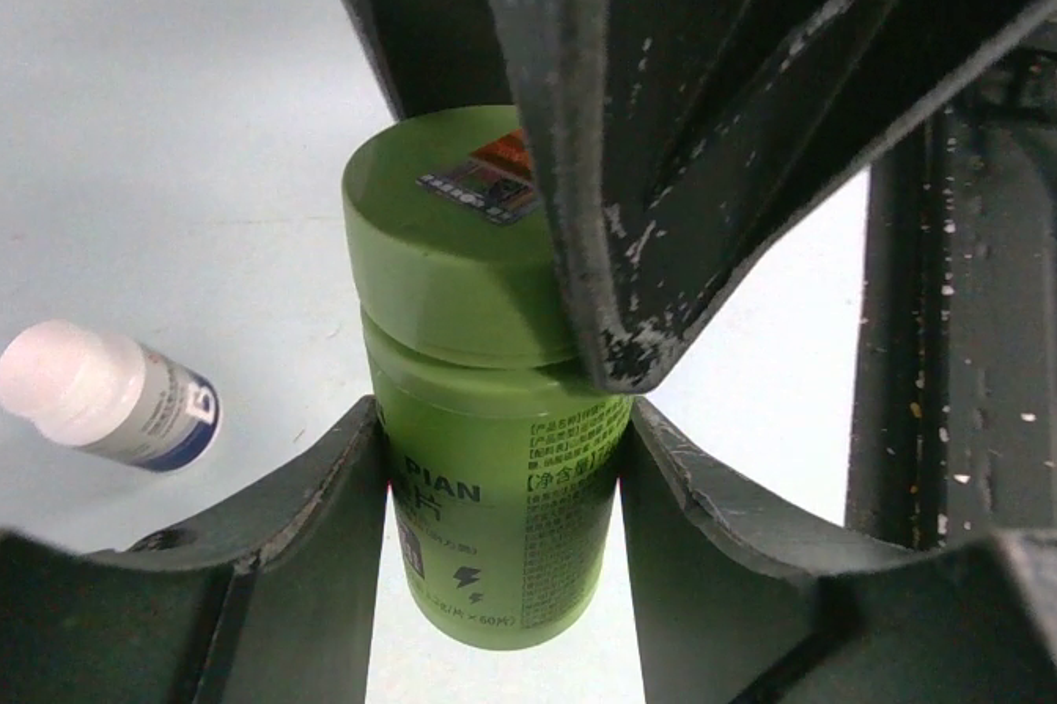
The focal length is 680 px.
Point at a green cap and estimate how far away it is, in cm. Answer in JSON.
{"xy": [444, 209], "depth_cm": 9.5}
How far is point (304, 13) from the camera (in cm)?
43.7
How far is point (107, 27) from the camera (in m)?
0.463
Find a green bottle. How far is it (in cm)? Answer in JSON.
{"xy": [504, 429], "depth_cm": 10.6}
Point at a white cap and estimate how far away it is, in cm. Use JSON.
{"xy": [58, 374], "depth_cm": 25.4}
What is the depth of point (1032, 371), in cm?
28.0
